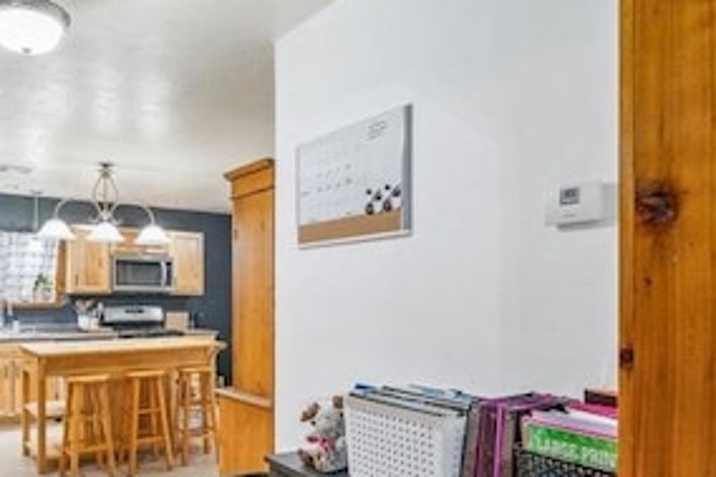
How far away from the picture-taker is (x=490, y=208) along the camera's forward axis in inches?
70.7

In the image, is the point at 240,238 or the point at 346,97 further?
the point at 240,238

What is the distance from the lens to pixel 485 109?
184 centimetres

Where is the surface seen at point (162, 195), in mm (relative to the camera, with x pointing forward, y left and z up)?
(6299, 2221, 475)

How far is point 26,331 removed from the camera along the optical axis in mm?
5628

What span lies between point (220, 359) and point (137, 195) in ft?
7.93

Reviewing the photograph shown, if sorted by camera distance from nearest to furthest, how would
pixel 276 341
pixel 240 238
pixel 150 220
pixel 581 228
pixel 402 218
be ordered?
pixel 581 228 < pixel 402 218 < pixel 276 341 < pixel 240 238 < pixel 150 220

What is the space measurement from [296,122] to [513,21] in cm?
95

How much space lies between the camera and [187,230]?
7363 mm

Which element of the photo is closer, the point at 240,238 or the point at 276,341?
the point at 276,341

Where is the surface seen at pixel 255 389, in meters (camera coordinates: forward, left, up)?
(2.82, 0.52, -0.76)

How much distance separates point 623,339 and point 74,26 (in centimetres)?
232

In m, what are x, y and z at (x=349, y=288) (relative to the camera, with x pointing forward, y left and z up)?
(2.18, 0.06, -0.19)

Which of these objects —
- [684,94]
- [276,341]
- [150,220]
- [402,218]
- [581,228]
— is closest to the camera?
[684,94]

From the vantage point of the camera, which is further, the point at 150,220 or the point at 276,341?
the point at 150,220

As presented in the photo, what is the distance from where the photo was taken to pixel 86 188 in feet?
18.5

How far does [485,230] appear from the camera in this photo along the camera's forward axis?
5.91ft

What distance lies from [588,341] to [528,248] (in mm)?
277

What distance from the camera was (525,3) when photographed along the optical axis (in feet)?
5.86

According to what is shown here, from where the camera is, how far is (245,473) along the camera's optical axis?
2519mm

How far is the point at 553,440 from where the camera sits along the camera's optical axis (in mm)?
1344

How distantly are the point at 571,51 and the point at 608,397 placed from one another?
0.83 meters

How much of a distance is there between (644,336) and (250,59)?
2358 millimetres
